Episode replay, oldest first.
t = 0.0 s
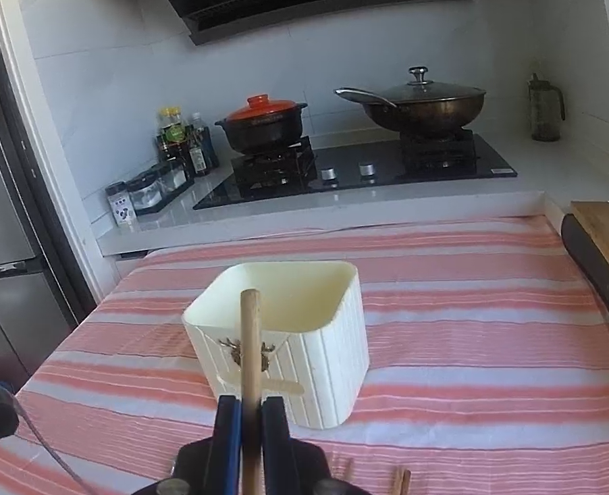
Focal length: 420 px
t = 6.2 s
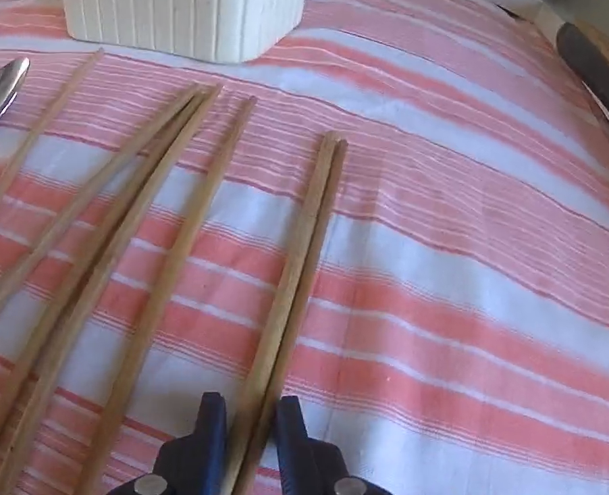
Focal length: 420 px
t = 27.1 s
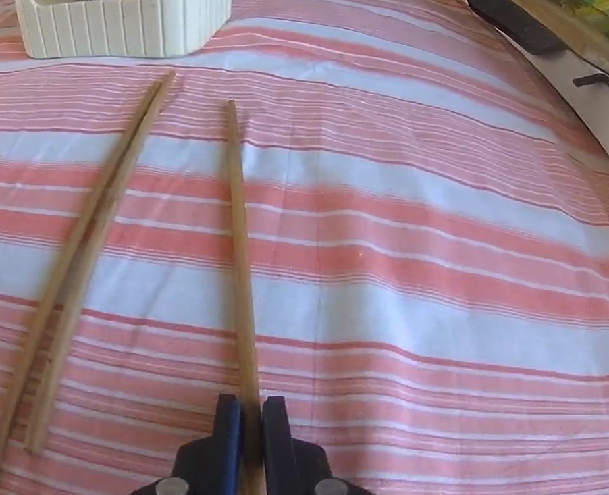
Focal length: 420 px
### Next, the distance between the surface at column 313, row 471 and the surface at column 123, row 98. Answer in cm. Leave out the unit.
23.1

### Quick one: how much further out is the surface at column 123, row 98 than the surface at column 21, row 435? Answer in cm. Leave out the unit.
12.7

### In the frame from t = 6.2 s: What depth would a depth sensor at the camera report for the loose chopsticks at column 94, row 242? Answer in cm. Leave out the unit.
14.2

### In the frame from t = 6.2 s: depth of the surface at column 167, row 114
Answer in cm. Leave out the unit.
19.7

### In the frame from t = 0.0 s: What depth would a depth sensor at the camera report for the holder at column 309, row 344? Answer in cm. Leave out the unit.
34.5

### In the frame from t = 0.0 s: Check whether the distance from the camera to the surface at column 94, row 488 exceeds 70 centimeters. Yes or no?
no

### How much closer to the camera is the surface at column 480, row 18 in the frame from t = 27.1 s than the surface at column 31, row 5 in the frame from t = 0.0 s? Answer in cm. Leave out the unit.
22.6

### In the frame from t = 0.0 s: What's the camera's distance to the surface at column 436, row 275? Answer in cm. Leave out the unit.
61.2

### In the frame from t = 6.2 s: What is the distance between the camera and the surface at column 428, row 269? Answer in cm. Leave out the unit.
16.9

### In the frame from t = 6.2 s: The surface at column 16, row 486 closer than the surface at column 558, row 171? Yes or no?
yes

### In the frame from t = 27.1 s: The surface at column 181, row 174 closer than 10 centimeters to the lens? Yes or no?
no

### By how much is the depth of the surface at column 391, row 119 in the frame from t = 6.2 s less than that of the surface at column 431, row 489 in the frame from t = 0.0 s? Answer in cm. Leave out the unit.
7.0

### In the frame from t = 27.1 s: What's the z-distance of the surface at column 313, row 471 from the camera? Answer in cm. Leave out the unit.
8.2

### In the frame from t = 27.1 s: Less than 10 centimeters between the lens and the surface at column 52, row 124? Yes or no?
no

